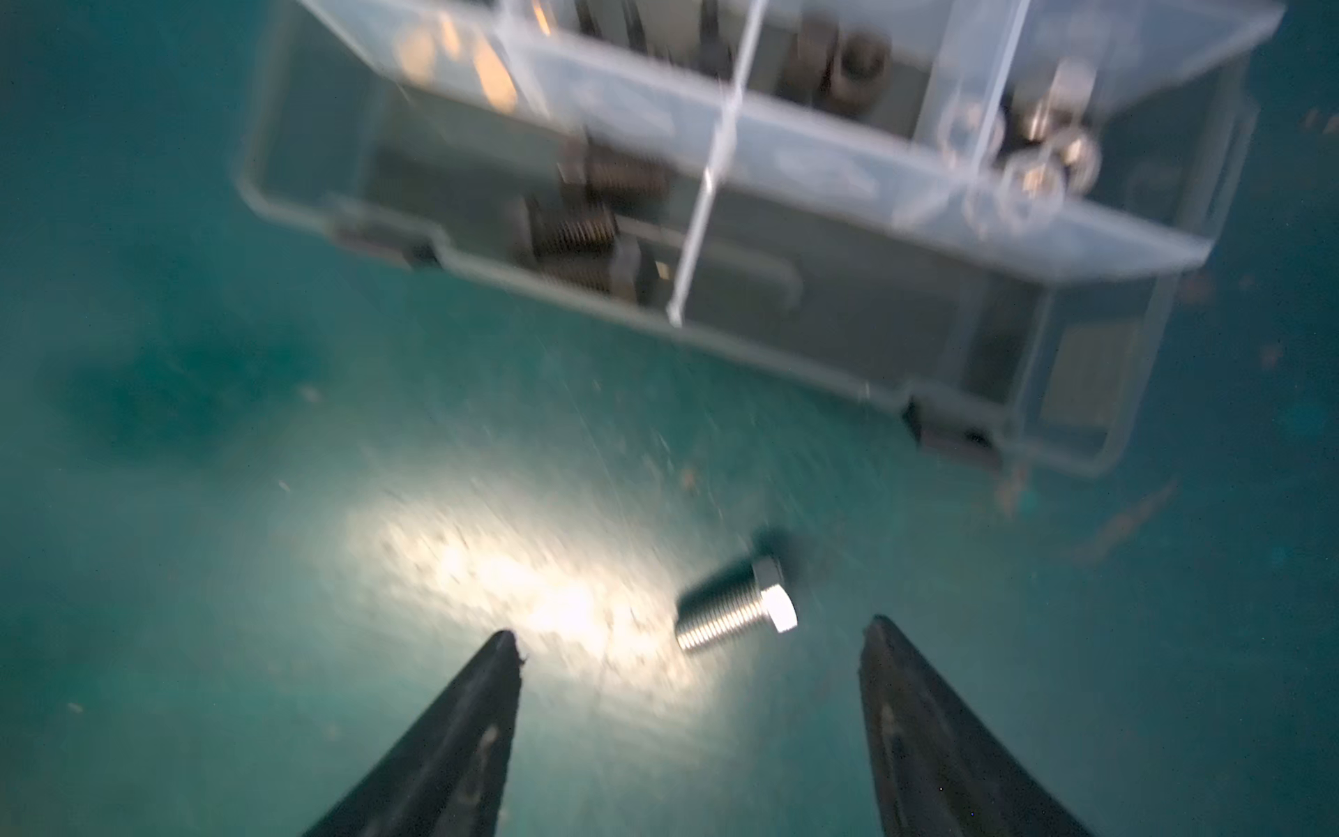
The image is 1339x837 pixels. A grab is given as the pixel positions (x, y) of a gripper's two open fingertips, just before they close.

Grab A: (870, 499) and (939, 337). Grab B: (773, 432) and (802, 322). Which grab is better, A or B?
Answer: A

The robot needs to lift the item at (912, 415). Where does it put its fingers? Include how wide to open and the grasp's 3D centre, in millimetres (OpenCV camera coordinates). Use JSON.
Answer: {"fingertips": [[887, 474], [917, 365]], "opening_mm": 39, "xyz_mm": [90, 5, 178]}

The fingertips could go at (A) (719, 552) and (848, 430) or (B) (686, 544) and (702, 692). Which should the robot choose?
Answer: B

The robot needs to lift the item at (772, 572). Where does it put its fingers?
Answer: [[715, 564], [748, 650]]

